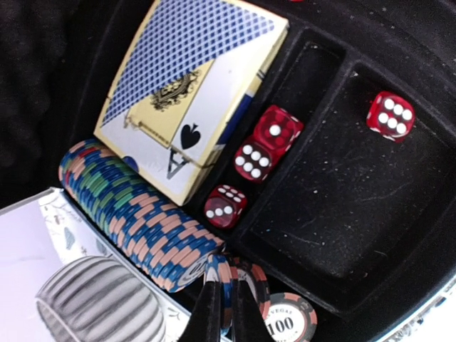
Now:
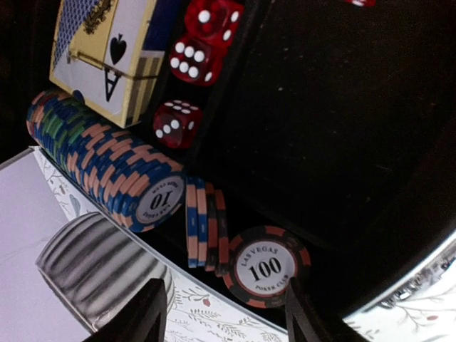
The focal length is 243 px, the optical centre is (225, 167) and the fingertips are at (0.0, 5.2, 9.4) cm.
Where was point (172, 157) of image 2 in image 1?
[217, 234]
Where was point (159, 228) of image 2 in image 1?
[187, 288]
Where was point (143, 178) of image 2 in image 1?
[195, 252]
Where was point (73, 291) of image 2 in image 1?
[83, 331]
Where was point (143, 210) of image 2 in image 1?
[184, 276]
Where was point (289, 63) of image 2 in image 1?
[326, 173]
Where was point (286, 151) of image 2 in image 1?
[309, 237]
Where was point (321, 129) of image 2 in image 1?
[339, 224]
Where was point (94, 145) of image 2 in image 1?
[144, 215]
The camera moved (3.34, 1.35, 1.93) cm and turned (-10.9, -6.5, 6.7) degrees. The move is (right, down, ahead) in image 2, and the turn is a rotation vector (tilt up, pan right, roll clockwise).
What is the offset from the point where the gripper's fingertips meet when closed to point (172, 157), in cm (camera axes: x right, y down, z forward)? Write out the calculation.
Match in image 1: (217, 234)
Lens distortion: small
Corrected for the turn = (217, 234) rotated by (10.9, 6.5, -6.7) degrees = (249, 185)
Disparity in x = 249 − 172 = 77 px
Pixels from centre = 249 − 225 = 24 px
Depth = (focal length × move right − pixels from centre × move ahead) / disparity = (243 × 3.34 − 24 × 1.93) / 77 = (811.62 − 46.32) / 77 = 765.3 / 77 = 9.9 cm
Right of the camera = (x − centre x) × depth / focal length = (172 − 225) × 9.9 / 243 = -2.2 cm
Down from the camera = (y − centre y) × depth / focal length = (157 − 167) × 9.9 / 243 = -0.4 cm
From the fingertips = (right, down, depth) − fingertips = (-2.2, -0.4, 9.9) − (0.0, 5.2, 9.4) = (-2.2, -5.6, 0.5) cm
Would closing now pinch that exact spot? no
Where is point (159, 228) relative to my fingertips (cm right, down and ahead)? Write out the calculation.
Match in image 1: (187, 288)
Lens distortion: large, but it has little effect on this depth
Corrected for the turn = (187, 288) rotated by (10.9, 6.5, -6.7) degrees = (227, 236)
Disparity in x = 227 − 159 = 68 px
Pixels from centre = 227 − 225 = 2 px
Depth = (focal length × move right − pixels from centre × move ahead) / disparity = (243 × 3.34 − 2 × 1.93) / 68 = (811.62 − 3.86) / 68 = 807.76 / 68 = 11.9 cm
Right of the camera ≈ -3.4 cm
Down from the camera ≈ 3.1 cm
From the fingertips = (right, down, depth) − fingertips = (-3.4, 3.1, 11.9) − (0.0, 5.2, 9.4) = (-3.4, -2.1, 2.5) cm
Would closing now pinch that exact spot? no
